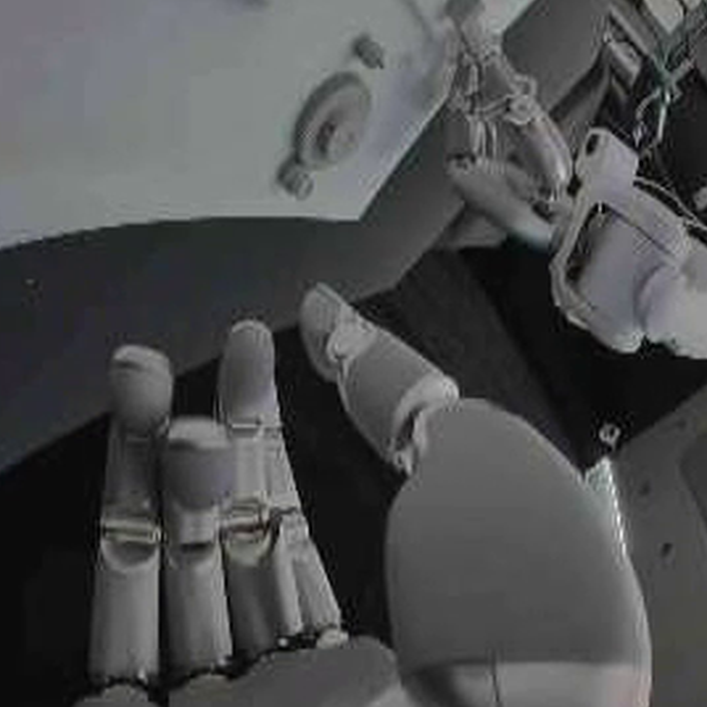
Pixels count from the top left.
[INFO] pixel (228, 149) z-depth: 19.0 cm
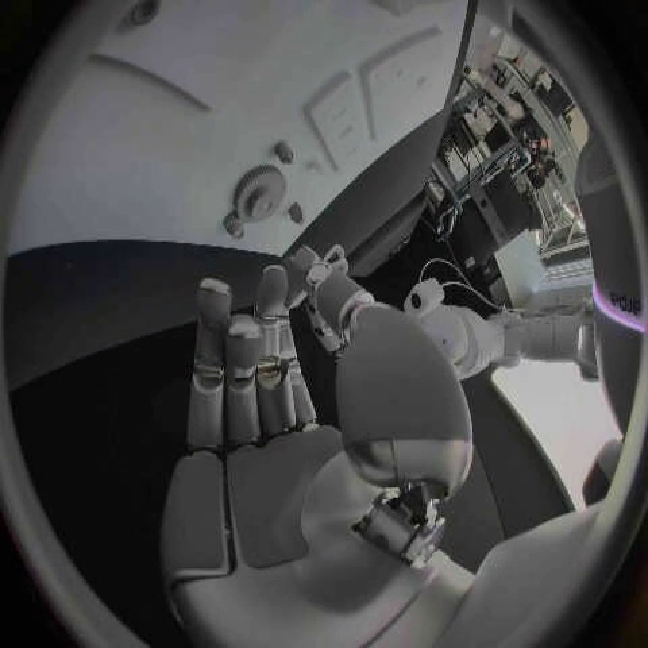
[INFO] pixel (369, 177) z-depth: 29.9 cm
